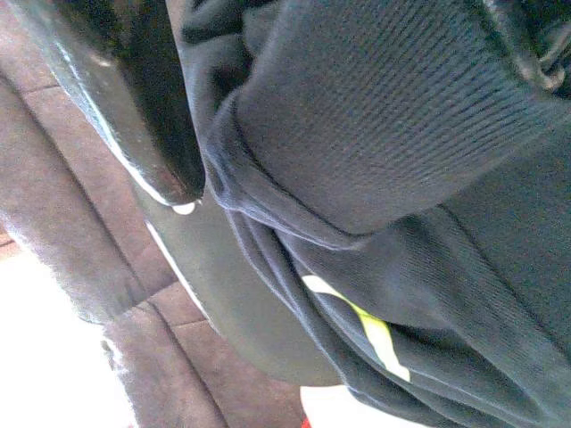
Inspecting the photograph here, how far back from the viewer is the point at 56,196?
33.56 inches

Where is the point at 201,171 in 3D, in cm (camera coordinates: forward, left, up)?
(8.3, 2.0, 1.1)

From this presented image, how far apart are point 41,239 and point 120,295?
22.9 centimetres

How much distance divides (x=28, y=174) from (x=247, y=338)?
2.533 feet

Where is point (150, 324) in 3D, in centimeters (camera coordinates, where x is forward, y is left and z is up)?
(88.9, 34.1, -27.1)

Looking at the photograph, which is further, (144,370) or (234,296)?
(144,370)

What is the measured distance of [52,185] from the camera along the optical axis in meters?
0.85

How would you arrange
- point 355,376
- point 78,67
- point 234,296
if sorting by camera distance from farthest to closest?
1. point 234,296
2. point 355,376
3. point 78,67

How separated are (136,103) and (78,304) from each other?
3.159ft

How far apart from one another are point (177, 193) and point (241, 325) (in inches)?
12.69

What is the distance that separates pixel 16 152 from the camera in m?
0.84

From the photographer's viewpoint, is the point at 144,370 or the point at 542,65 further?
the point at 144,370

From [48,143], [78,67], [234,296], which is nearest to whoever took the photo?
[78,67]

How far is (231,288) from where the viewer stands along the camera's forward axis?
1.236 feet

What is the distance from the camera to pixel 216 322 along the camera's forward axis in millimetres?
390

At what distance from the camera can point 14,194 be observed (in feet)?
2.73

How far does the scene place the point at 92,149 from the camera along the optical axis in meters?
0.88

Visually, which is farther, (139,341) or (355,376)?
(139,341)

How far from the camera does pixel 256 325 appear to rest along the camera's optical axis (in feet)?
1.24

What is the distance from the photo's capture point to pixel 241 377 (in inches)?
35.71

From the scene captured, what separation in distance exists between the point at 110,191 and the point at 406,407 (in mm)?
875

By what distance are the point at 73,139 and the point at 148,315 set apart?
0.47 m

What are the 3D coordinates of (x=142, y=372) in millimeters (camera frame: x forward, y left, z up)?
(871, 355, -386)
